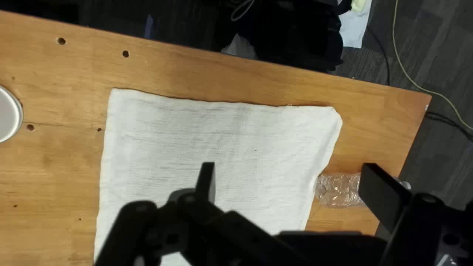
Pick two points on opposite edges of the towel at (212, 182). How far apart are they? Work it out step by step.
True span ≈ 38.9 cm
Endpoints: (100, 173), (314, 191)
Span in pixels = √((314 - 100)² + (191 - 173)²) = 215 px
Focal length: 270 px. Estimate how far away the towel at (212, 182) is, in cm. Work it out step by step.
Depth = focal length × true span / span in pixels = 270 × 38.9 / 215 = 48.9 cm
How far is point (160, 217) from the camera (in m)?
0.109
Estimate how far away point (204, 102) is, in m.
0.431
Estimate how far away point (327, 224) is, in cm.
58.0
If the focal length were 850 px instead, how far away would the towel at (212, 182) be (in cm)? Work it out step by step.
Depth = focal length × true span / span in pixels = 850 × 38.9 / 215 = 153.8 cm
